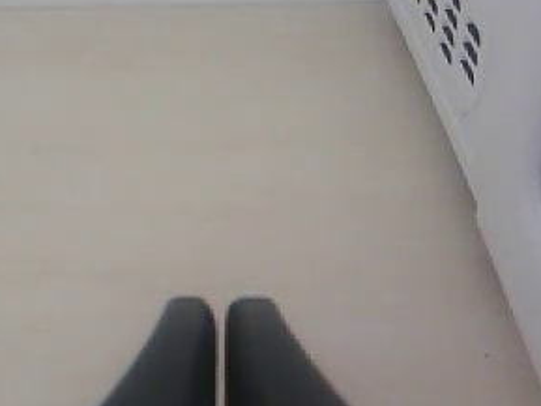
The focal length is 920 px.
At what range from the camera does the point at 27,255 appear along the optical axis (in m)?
0.442

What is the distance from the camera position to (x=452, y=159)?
518 mm

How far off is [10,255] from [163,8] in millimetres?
300

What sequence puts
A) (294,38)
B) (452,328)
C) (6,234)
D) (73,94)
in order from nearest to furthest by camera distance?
1. (452,328)
2. (6,234)
3. (73,94)
4. (294,38)

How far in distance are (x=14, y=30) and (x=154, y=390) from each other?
0.604 m

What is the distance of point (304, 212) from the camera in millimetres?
475

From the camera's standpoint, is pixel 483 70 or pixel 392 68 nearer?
pixel 483 70

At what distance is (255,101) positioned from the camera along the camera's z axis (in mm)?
569

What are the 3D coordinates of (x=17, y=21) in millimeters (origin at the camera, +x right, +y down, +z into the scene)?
(-185, -133, 662)

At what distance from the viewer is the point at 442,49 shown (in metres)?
0.513

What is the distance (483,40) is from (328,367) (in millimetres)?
173

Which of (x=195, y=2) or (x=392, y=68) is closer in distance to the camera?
(x=392, y=68)

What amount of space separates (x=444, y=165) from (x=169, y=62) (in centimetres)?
20.5

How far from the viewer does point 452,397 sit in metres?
0.374

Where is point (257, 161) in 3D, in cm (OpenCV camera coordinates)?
(-0.7, -2.3, 51.3)

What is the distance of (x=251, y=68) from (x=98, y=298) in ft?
0.787

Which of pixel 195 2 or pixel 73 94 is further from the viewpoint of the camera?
pixel 195 2

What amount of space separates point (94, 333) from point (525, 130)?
202mm

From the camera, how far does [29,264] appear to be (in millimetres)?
436

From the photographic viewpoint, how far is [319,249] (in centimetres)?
45.1

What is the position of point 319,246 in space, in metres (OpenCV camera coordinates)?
(0.024, 0.021, 0.452)

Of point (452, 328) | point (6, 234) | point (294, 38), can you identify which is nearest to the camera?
point (452, 328)

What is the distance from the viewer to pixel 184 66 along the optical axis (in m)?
0.608
